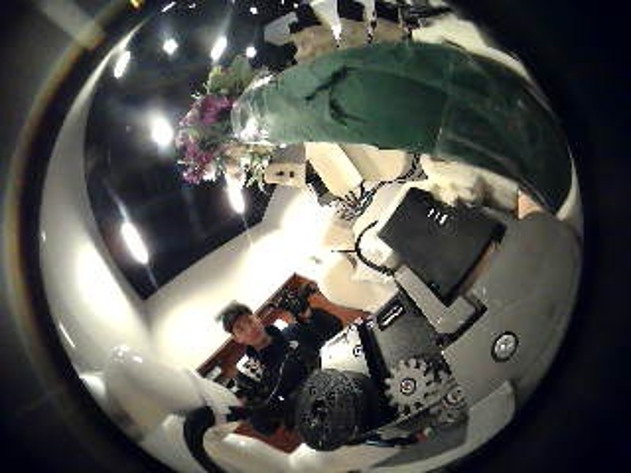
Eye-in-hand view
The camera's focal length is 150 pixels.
The range from the camera to the spot at pixel column 273, row 347 is 2.2ft.
Of the spot at pixel column 219, row 231 and the spot at pixel column 269, row 341, the one nearer the lens is the spot at pixel column 269, row 341.
The depth of the spot at pixel column 284, row 225 exceeds that of the spot at pixel column 280, row 251 by 1.5ft.
The distance between the lens and the spot at pixel column 286, row 178 is 0.6ft.
Measured from the camera, the spot at pixel column 235, row 239 is 10.4ft away.
